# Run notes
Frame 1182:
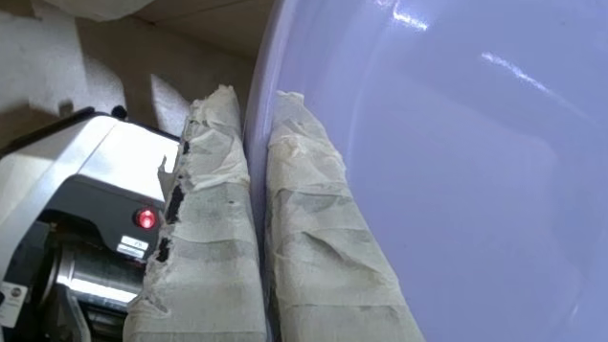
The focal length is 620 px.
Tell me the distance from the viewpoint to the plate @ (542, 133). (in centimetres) 19.4 centimeters
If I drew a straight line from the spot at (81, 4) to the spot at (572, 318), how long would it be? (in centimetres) 68.5 centimeters
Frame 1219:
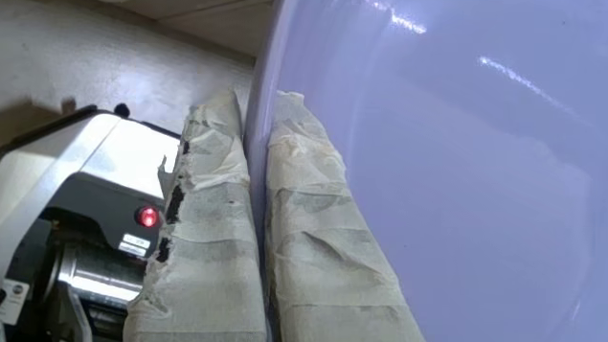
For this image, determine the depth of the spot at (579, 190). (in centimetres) 20.3 centimeters
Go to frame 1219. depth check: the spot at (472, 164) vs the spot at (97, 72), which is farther the spot at (97, 72)
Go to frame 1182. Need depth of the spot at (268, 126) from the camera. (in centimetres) 12.4 centimeters
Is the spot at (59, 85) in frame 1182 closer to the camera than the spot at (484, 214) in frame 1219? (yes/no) no
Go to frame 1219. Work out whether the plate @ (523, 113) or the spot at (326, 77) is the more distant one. the plate @ (523, 113)
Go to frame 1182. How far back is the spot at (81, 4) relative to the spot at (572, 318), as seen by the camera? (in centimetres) 52.7 centimeters
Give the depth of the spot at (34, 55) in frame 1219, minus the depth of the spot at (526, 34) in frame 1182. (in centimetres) 77.4 centimeters
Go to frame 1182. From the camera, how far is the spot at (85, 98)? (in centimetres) 102.0 centimeters
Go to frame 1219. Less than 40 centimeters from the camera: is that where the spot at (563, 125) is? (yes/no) yes
